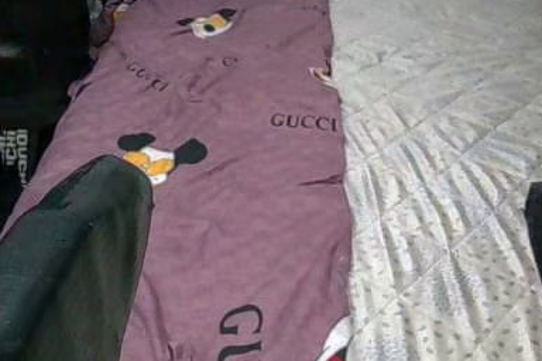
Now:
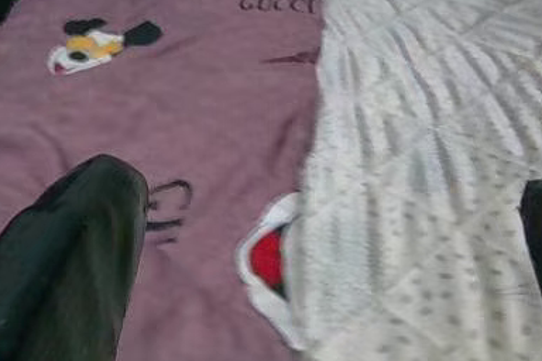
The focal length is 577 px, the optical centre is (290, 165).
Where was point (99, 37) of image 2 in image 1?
[151, 153]
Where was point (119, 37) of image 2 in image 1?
[169, 154]
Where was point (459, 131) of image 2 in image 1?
[470, 252]
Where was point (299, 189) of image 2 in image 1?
[349, 311]
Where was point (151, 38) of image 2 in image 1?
[199, 156]
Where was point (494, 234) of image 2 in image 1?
[507, 351]
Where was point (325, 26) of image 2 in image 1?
[346, 141]
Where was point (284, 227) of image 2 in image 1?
[344, 351]
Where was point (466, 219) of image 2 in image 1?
[484, 337]
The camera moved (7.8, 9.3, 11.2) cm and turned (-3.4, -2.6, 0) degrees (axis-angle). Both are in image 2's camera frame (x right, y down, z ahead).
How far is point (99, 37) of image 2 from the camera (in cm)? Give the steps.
Same point in image 1: (151, 153)
Lens distortion: small
Corrected for the turn = (151, 153) rotated by (3.4, 2.6, 0) degrees = (178, 119)
Disparity in y = 119 − 37 = 82 px
Pixels from centre = 119 − 165 = -46 px
Depth = (focal length × move down − pixels from centre × move ahead) / disparity = (577 × 9.3 − (-46) × 11.2) / 82 = (5366.1 − (-515.2)) / 82 = 5881.3 / 82 = 71.7 cm
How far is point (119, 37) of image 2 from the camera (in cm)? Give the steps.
Same point in image 1: (169, 154)
Lens distortion: small
Corrected for the turn = (169, 154) rotated by (3.4, 2.6, 0) degrees = (196, 120)
Disparity in y = 120 − 37 = 83 px
Pixels from centre = 120 − 165 = -45 px
Depth = (focal length × move down − pixels from centre × move ahead) / disparity = (577 × 9.3 − (-45) × 11.2) / 83 = (5366.1 − (-504)) / 83 = 5870.1 / 83 = 70.7 cm
